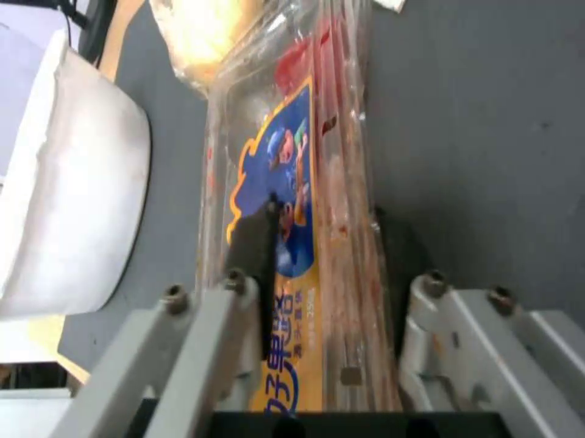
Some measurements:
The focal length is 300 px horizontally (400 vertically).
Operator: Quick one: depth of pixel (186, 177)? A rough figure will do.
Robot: 26 centimeters from the camera.
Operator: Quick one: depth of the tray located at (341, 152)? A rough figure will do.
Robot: 13 centimeters from the camera.
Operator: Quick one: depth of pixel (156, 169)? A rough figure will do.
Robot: 30 centimeters from the camera.
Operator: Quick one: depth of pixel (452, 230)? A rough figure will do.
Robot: 11 centimeters from the camera.
